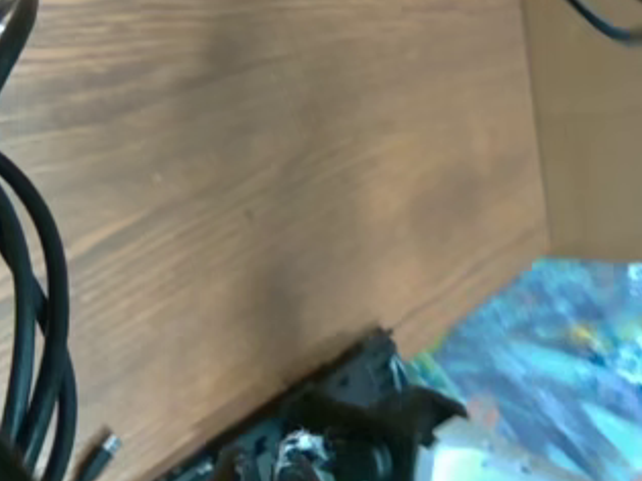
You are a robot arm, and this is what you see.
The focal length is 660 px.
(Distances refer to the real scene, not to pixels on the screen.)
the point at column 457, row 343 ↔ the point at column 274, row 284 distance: 27 inches
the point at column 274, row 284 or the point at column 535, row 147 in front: the point at column 274, row 284
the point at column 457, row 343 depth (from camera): 48 inches
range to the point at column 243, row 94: 22 inches
